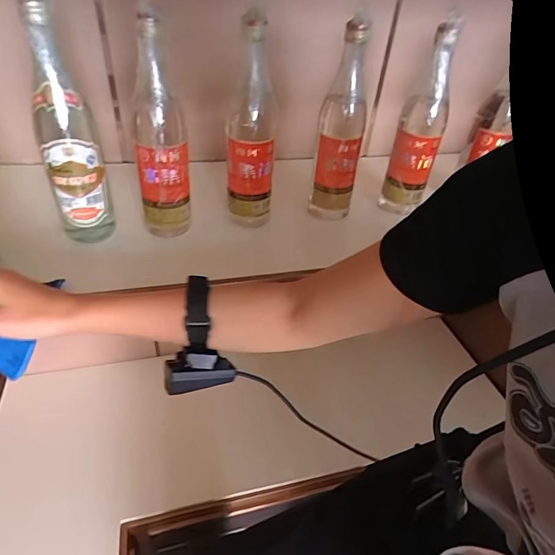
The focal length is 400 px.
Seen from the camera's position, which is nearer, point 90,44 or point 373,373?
point 90,44

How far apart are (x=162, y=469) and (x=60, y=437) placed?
7.99 inches

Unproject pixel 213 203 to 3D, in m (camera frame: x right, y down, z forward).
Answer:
(-0.131, -0.150, 0.821)

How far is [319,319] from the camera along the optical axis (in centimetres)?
37.1

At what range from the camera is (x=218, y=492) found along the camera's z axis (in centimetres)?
81.2

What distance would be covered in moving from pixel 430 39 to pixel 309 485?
0.910 m

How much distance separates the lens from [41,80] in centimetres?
42.4

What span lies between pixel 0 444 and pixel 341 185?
0.721m

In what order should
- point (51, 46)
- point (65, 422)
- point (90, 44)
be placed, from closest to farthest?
point (51, 46)
point (90, 44)
point (65, 422)

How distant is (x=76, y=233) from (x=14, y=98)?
0.445 m

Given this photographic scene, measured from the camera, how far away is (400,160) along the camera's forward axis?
2.009ft

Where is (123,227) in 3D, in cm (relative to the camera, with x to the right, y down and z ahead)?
(-32.3, -10.4, 84.4)

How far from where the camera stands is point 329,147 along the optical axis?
567mm

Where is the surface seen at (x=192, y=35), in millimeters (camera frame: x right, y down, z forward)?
(-115, -325, 541)

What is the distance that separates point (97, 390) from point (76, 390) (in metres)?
0.037

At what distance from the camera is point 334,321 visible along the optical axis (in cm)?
36.4

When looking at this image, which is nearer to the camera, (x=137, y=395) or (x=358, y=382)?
(x=137, y=395)

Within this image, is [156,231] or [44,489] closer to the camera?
[156,231]

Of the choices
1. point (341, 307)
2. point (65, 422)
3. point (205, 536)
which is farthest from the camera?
point (205, 536)

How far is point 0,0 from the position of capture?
0.547 meters

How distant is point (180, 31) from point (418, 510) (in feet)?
2.100

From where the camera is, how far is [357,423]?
875 mm

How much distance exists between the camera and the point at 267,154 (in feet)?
1.756
